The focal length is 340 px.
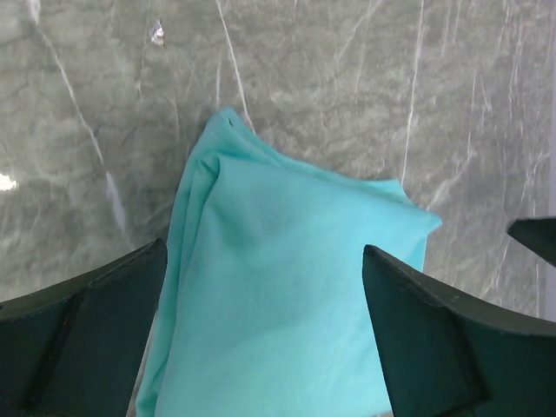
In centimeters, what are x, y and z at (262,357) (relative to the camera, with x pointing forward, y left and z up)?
(21.5, 0.9, -9.3)

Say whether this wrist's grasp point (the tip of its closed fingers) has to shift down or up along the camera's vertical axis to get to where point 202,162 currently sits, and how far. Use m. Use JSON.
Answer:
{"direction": "up", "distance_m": 0.046}

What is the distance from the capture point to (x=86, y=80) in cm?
17.7

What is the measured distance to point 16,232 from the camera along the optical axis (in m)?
0.166

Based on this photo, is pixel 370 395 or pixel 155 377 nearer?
pixel 155 377

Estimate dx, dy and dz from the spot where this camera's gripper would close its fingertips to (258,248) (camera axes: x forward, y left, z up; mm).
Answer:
(61, 5, -6)

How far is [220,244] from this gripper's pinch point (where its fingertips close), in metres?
0.057

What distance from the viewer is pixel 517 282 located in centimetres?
50.8

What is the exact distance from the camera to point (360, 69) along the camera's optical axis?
286 mm

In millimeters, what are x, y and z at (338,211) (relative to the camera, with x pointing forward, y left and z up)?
(254, -46, -1)

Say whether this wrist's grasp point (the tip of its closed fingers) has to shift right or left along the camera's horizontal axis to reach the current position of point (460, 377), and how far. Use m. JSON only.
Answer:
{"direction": "right", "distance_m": 0.044}

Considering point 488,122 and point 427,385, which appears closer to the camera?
point 427,385

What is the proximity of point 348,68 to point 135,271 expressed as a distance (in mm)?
238

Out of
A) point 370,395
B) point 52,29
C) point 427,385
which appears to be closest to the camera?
point 427,385

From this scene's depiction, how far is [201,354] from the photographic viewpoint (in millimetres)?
191

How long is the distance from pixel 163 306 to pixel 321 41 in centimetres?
22.1

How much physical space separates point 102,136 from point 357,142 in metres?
0.197

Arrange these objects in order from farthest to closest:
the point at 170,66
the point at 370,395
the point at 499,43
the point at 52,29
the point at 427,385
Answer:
the point at 499,43, the point at 370,395, the point at 170,66, the point at 52,29, the point at 427,385

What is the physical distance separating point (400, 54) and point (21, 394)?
347mm

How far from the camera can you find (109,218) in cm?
18.9

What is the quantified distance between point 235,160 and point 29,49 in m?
0.113

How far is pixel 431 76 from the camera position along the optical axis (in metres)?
0.341

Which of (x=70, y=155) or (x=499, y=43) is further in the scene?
(x=499, y=43)

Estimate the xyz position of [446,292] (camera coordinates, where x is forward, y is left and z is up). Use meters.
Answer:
(0.092, -0.046, -0.022)

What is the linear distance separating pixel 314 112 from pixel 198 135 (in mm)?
97

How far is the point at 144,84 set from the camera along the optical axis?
19.3 cm

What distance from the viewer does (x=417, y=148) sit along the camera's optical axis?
339 mm
